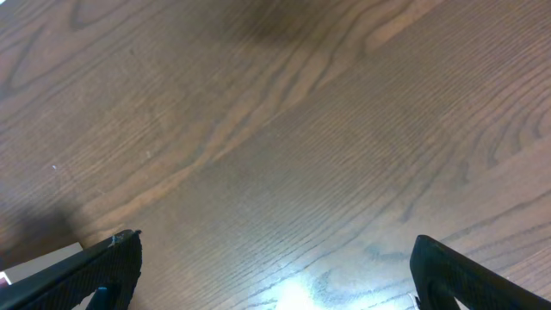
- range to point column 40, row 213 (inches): 14.6
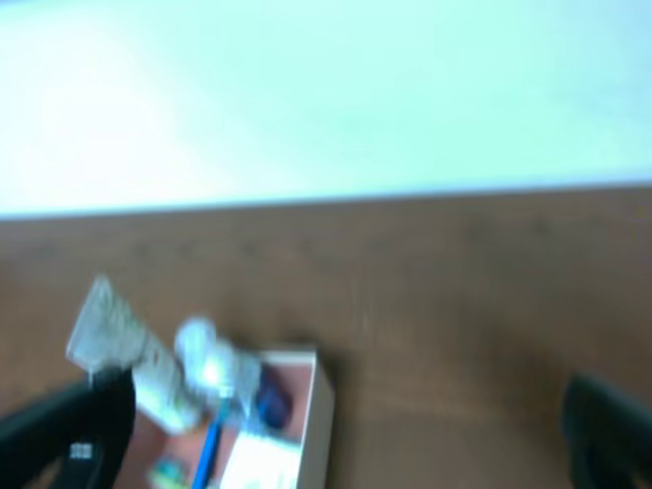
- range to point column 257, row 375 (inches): 16.2
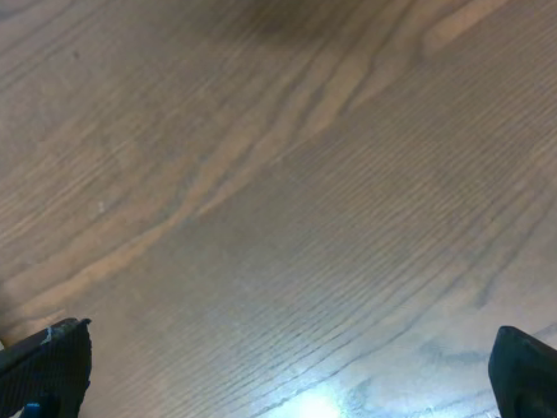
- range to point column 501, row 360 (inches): 3.6
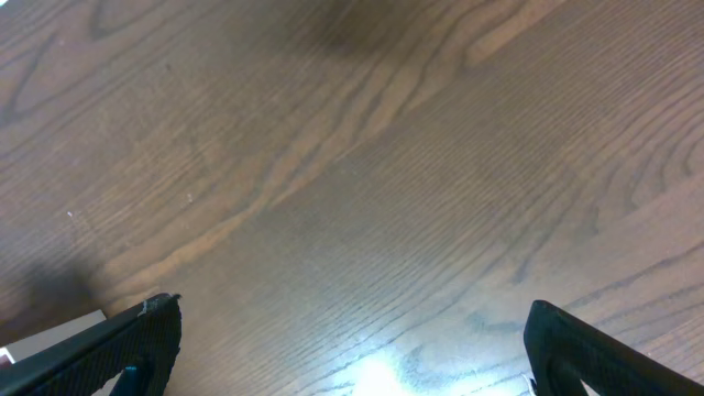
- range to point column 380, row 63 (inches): 12.9
